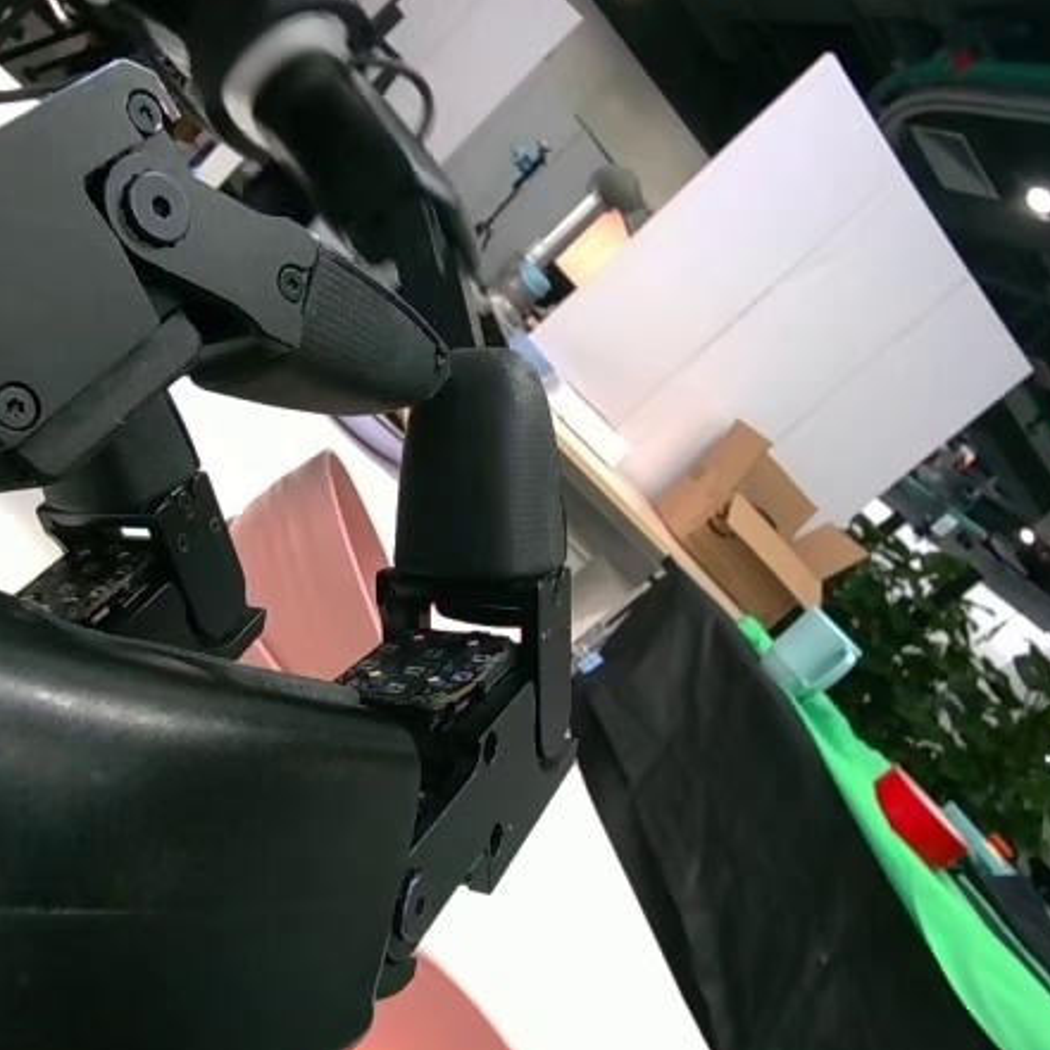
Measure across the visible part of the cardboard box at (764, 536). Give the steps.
Physical size ≈ 40.4 cm
Edge pixels: (698, 462), (820, 599)
Size in pixels = √((820 − 698)² + (599 − 462)²) = 183 px
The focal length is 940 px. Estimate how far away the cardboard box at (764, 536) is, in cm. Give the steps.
Depth = focal length × physical size / size in pixels = 940 × 40.4 / 183 = 207.5 cm
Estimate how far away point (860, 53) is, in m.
4.047
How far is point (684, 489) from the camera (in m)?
2.153
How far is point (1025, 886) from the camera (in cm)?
131.4
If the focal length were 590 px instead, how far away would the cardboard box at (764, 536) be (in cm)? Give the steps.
Depth = focal length × physical size / size in pixels = 590 × 40.4 / 183 = 130.3 cm
